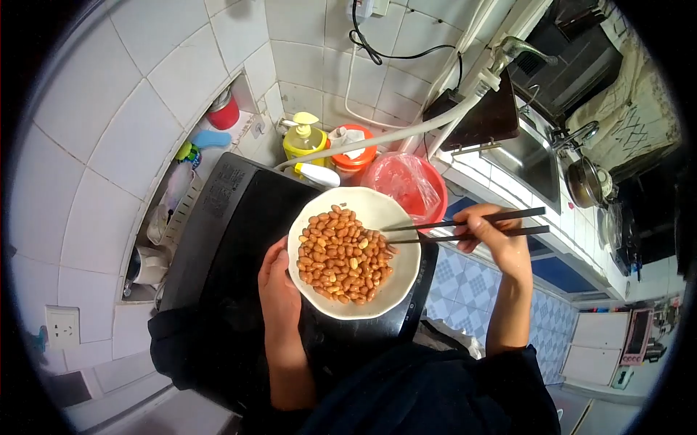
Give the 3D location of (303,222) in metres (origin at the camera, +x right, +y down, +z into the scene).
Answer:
(-0.072, -0.001, 0.323)

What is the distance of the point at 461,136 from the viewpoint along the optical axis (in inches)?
21.06

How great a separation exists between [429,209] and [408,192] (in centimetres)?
10.2

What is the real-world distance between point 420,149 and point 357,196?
1.207 feet

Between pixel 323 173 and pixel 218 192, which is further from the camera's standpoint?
pixel 323 173

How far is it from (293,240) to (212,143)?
419mm

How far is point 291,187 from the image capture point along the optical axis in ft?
2.396

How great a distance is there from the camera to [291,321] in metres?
0.281

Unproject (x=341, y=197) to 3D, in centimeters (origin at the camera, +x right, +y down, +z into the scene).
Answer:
(-1.6, -4.1, 34.2)

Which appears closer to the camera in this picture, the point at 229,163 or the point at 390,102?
the point at 229,163

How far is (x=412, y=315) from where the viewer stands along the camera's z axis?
1.335 feet

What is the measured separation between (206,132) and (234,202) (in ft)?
0.941

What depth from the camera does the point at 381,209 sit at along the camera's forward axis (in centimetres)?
35.2

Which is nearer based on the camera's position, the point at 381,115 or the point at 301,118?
the point at 301,118

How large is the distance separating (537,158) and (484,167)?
49.6cm

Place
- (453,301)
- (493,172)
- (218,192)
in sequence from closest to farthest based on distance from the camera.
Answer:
1. (218,192)
2. (493,172)
3. (453,301)

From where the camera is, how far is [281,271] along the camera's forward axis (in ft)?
0.913

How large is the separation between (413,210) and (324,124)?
39.9 centimetres

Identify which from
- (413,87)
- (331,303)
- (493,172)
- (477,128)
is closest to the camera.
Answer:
(331,303)

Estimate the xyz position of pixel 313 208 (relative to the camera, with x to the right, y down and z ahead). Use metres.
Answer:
(-0.058, -0.022, 0.330)

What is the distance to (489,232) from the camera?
0.222 m

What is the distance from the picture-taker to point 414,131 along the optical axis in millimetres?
352

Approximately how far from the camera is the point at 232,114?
1.633ft
